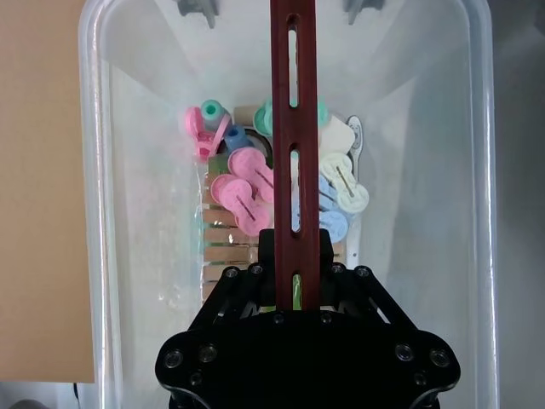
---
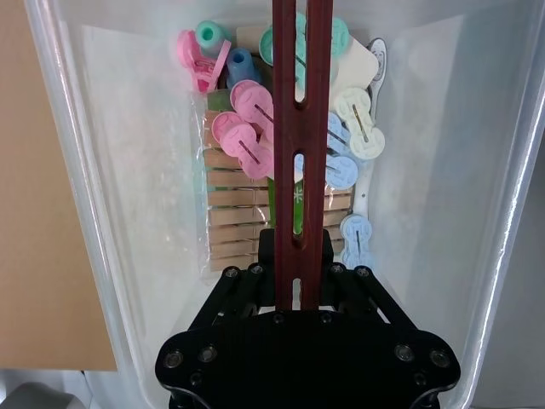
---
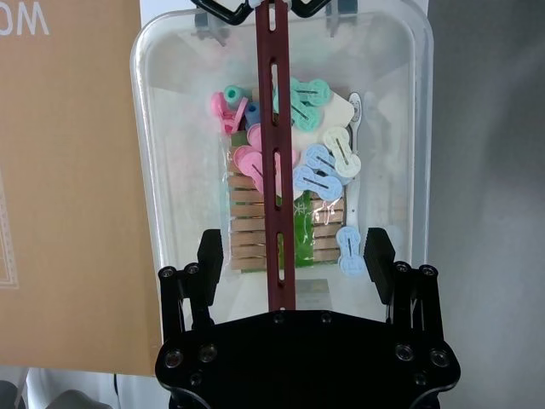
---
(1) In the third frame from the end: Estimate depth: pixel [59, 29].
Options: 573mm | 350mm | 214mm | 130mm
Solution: 350mm
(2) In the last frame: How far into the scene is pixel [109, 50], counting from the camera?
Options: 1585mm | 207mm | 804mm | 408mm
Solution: 408mm
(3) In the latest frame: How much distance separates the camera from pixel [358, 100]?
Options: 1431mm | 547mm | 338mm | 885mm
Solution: 338mm
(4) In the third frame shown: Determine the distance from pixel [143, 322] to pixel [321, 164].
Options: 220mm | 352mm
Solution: 352mm
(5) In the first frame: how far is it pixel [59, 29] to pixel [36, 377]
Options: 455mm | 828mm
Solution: 455mm
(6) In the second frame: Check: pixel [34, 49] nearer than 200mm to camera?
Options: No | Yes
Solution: No
